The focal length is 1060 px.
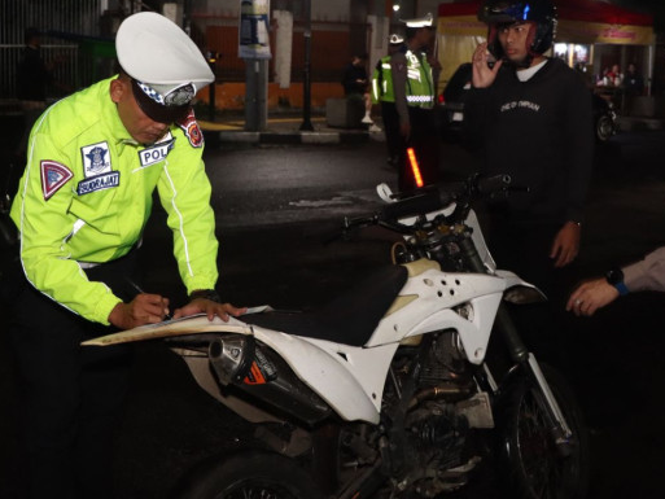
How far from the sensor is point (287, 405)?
3.20 metres

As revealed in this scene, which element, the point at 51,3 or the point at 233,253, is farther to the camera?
the point at 51,3

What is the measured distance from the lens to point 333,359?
10.6 ft

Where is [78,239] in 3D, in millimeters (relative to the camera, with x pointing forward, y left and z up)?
(3418, 816, 33)

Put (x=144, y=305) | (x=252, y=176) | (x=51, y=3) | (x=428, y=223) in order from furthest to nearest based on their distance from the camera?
(x=51, y=3)
(x=252, y=176)
(x=428, y=223)
(x=144, y=305)

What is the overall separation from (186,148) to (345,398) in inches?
40.0

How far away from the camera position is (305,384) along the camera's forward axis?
320 cm

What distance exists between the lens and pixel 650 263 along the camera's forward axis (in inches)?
147

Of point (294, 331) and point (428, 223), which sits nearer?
point (294, 331)

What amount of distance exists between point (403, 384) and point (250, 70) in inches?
685

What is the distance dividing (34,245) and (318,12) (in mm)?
31834

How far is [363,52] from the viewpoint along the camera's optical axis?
104 feet

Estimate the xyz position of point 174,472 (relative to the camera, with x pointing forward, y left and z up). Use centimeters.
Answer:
(478, 71, -100)

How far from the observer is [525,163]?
4917 millimetres

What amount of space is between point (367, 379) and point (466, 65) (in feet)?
25.9

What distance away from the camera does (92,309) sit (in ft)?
10.4

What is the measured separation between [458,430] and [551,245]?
1.42m

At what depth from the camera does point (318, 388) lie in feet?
10.3

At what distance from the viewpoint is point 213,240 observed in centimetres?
371

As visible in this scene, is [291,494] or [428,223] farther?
[428,223]

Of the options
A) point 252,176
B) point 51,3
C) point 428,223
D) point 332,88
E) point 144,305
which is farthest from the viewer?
point 332,88

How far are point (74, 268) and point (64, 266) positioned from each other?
0.11 ft

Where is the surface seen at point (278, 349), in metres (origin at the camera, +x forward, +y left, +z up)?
(3.09, 0.16, -0.29)
